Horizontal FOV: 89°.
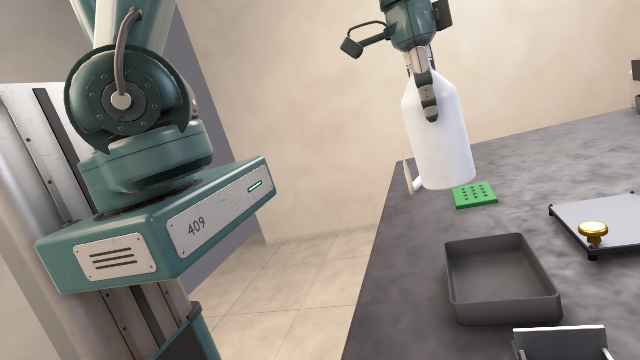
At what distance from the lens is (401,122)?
8.713 feet

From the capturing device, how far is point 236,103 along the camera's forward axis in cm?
302.1

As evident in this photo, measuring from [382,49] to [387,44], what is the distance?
0.05 m

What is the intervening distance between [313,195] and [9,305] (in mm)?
2328

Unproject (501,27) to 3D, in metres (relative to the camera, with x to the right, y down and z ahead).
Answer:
(1.259, -1.058, 2.274)

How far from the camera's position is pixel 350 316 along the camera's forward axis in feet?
6.23

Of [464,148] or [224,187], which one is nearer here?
[464,148]

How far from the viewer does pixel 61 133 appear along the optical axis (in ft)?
1.56

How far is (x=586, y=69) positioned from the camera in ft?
7.25

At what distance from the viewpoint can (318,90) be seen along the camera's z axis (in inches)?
109.01

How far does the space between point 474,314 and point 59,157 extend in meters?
0.62

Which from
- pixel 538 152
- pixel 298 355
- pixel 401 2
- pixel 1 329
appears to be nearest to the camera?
pixel 401 2

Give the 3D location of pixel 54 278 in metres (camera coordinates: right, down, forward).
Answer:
(-0.337, 0.125, 0.417)

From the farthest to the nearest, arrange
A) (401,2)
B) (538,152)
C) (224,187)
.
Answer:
(538,152) → (224,187) → (401,2)

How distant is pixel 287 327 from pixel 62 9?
11.262 ft

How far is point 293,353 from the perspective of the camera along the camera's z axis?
1752 mm

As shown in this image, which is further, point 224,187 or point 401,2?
point 224,187

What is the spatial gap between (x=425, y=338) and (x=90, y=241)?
443mm

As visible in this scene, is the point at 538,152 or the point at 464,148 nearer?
the point at 464,148

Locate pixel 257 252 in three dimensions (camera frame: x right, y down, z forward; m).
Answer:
(-0.627, 0.727, 3.289)

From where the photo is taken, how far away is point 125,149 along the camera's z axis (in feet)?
0.95

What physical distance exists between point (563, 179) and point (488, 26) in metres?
1.93

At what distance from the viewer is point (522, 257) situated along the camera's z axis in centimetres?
55.5
